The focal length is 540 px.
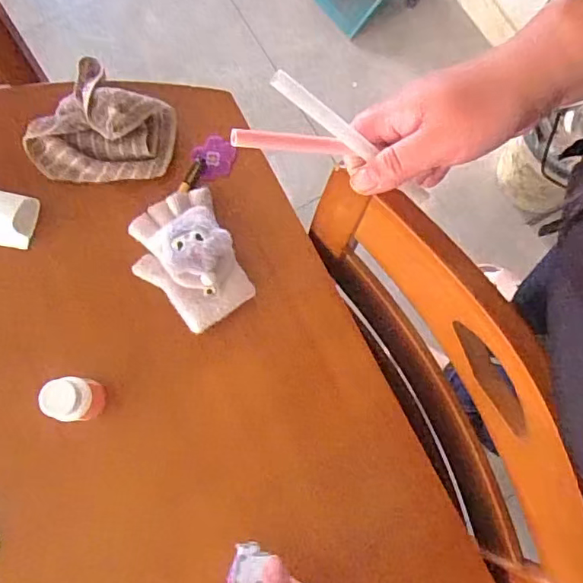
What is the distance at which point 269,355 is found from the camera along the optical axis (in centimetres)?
50.0

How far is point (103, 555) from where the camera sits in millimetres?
469

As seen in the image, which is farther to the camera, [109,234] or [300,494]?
[109,234]

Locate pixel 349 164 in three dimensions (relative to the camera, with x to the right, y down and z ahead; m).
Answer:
(0.038, -0.083, 0.354)

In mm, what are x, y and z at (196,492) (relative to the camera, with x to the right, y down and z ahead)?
(-84, 178, 483)

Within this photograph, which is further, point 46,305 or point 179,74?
point 179,74

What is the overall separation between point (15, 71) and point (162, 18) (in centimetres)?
70.5

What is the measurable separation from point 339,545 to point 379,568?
0.036m

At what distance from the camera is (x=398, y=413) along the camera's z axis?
0.488m

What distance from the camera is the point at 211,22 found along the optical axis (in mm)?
1341

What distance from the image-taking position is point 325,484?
0.474 metres

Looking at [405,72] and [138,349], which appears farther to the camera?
[405,72]

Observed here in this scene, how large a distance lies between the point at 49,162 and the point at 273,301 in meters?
0.257

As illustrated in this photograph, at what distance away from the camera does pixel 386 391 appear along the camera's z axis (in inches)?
19.32

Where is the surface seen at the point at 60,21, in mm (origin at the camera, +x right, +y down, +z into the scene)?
(-561, -656, 1318)

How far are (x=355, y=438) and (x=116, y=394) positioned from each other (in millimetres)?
222

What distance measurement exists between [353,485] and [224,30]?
121.3 centimetres

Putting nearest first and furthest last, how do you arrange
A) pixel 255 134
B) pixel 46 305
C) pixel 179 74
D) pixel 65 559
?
1. pixel 255 134
2. pixel 65 559
3. pixel 46 305
4. pixel 179 74

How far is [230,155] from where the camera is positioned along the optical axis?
1.768 ft

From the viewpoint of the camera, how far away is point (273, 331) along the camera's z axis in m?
0.503

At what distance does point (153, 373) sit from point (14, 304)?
15.3cm

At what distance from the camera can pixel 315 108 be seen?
12.48 inches

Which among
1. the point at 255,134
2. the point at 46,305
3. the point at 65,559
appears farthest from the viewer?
the point at 46,305
